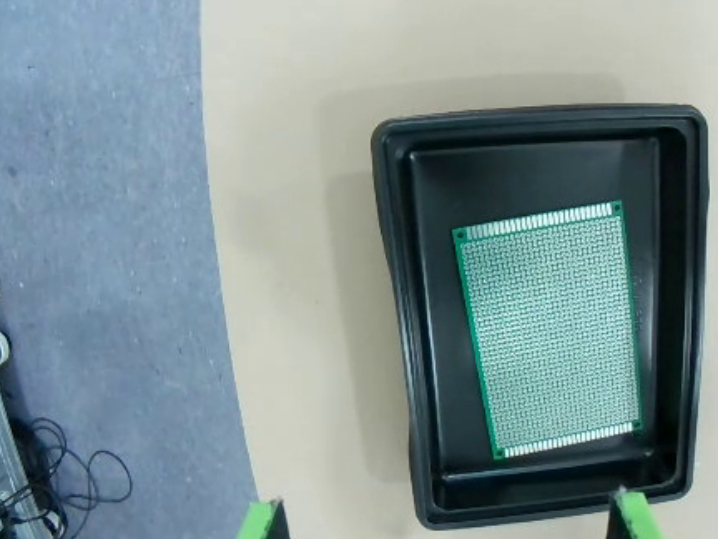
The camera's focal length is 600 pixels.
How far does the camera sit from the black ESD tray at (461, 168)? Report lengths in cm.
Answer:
roughly 25.7 cm
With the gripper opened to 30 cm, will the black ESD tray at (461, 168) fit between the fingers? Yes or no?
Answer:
yes
